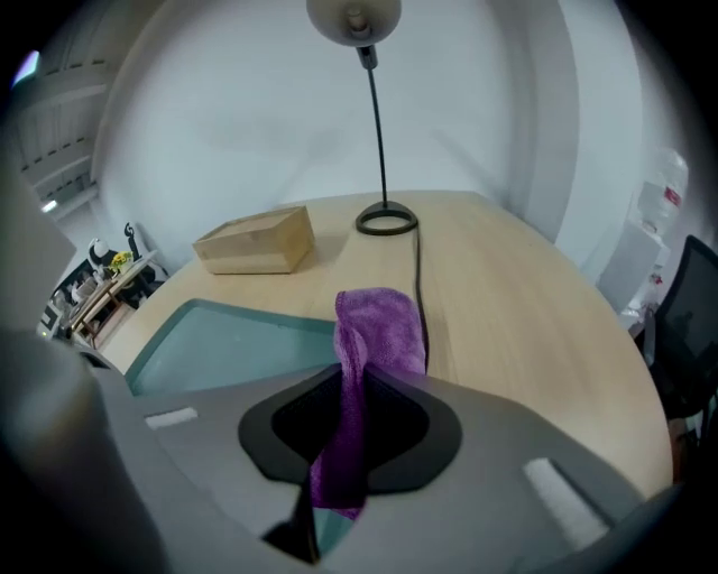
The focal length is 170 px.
Is pixel [303, 158] less than 43 centimeters out from the lens?
Answer: no
Tell me whether pixel [215, 265] is closer to the camera than pixel [500, 268].
Answer: no
I want to know how far pixel [330, 223] is from pixel [303, 158].
Answer: Roughly 48.4 centimeters in a straight line.
Pixel [286, 145]: less than 30 centimeters from camera?
Answer: no
Estimate the distance between the camera and pixel [218, 211].
Answer: Looks like 82.4 centimeters.
Please estimate how far pixel [286, 145] lies from pixel [500, 268].
Answer: Close to 89.3 centimeters.
